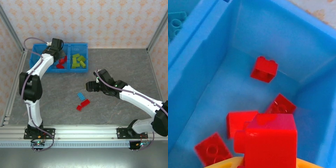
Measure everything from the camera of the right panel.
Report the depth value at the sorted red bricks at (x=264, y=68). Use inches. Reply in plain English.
Looking through the camera, the sorted red bricks at (x=264, y=68) is about 10 in away.

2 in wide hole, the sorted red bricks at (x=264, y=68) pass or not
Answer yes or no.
Yes

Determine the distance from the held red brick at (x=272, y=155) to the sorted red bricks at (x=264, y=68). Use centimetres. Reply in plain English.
As the crow flies, the held red brick at (x=272, y=155) to the sorted red bricks at (x=264, y=68) is 20 cm.

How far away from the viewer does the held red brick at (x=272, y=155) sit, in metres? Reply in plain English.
The estimated depth of the held red brick at (x=272, y=155) from the camera is 0.06 m.

